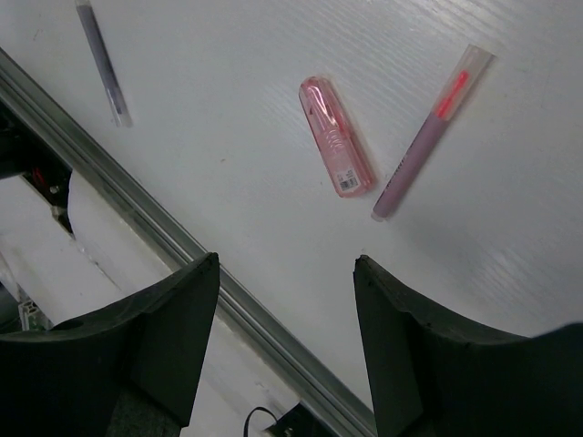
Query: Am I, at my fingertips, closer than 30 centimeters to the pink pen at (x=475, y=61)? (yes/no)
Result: yes
